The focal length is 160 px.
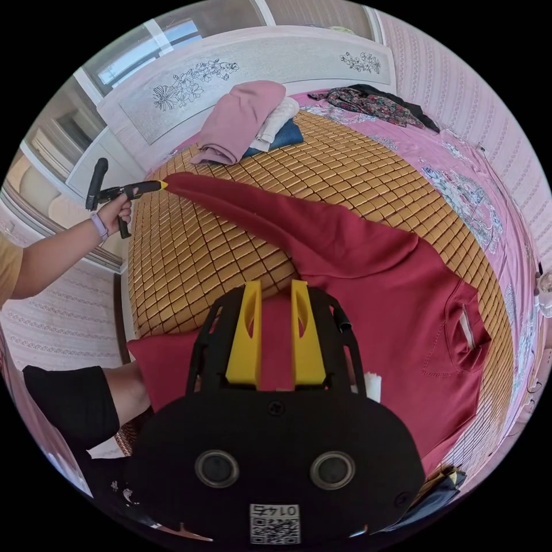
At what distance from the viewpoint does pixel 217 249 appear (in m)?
0.26

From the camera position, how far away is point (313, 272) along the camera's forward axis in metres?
0.20

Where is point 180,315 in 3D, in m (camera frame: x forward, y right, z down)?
(0.234, -0.159, 0.057)

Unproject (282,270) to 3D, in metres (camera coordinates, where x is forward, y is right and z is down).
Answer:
(0.225, 0.008, -0.014)

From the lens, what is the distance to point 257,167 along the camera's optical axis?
309 millimetres

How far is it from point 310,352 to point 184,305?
23.8cm

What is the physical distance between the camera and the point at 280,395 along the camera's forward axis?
0.155 ft

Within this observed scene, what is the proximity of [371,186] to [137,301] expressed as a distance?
52.8 cm

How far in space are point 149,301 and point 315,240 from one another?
32.3 centimetres

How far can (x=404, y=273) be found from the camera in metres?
0.18

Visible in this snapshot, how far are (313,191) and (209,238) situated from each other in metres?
0.20

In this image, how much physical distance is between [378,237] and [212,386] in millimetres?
250

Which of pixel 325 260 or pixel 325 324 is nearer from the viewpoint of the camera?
pixel 325 324

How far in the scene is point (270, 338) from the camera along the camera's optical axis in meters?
0.19

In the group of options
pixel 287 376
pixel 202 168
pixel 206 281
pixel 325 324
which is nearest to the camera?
pixel 325 324

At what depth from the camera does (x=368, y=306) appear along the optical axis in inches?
7.00

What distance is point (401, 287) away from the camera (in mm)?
173

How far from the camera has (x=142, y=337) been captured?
23.9 cm

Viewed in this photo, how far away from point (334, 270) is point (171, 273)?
0.910ft

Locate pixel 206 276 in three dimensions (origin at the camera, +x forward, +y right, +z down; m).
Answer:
(0.245, -0.113, -0.007)

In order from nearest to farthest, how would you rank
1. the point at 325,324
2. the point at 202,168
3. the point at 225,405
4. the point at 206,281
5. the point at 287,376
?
the point at 225,405
the point at 325,324
the point at 287,376
the point at 206,281
the point at 202,168

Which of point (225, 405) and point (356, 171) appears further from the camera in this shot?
point (356, 171)
